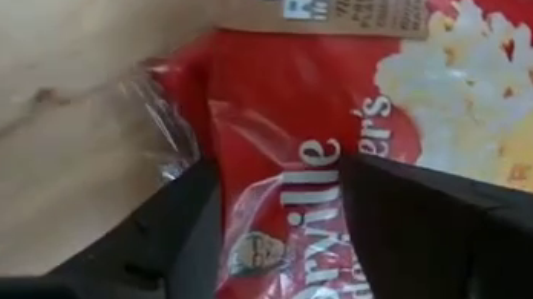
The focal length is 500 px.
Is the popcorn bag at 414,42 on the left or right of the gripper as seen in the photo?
right
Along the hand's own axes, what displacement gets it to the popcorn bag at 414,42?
right 1.2 inches, up 1.1 inches, forward 0.6 inches
